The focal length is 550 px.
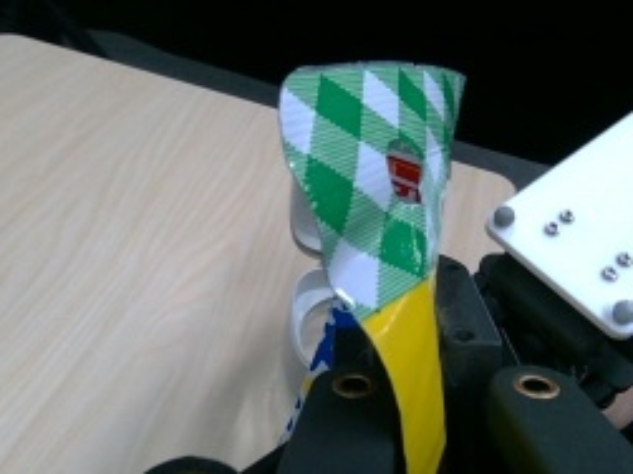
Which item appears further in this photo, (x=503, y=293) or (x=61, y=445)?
(x=61, y=445)

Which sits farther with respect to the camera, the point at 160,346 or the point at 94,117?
the point at 94,117

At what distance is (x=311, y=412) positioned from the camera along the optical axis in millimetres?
69

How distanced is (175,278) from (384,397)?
0.370m

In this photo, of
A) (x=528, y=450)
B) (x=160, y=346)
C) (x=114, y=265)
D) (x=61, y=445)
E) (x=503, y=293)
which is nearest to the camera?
(x=528, y=450)

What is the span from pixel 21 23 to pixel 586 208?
1593mm

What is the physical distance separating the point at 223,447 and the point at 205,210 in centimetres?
21.8

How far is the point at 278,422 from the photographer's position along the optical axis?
34.8 centimetres

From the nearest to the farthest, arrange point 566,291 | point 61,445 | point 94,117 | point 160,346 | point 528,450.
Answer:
point 528,450 < point 566,291 < point 61,445 < point 160,346 < point 94,117

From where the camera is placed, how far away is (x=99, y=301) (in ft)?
1.313

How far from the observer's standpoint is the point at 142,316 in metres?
0.395

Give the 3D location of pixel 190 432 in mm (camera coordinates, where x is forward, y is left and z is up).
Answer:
(336, 76, -120)

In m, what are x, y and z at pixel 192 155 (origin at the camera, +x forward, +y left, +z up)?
(0.539, 0.117, 0.078)

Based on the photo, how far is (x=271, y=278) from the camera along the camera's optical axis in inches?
17.14

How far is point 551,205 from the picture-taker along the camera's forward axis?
16.6 centimetres

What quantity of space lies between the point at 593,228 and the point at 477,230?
1.190 feet

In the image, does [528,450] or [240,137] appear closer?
[528,450]

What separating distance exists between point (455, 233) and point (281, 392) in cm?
23.7

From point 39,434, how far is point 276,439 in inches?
5.40

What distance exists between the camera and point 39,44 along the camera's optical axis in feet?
2.116

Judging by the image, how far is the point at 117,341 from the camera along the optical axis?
0.378 meters

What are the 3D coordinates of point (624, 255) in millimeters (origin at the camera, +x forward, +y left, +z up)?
(153, -91, -6)

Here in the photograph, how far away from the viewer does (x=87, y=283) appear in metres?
0.410
